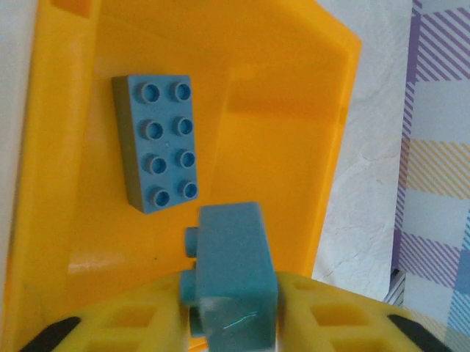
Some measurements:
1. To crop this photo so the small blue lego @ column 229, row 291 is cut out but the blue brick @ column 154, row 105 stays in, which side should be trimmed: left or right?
right
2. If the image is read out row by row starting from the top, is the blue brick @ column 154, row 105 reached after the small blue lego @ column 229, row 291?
no
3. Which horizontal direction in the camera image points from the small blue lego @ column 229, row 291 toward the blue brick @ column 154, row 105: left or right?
left
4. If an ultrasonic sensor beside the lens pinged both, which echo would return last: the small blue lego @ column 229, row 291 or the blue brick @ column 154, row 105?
the blue brick
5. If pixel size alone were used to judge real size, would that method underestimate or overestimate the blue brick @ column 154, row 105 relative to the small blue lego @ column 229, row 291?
underestimate
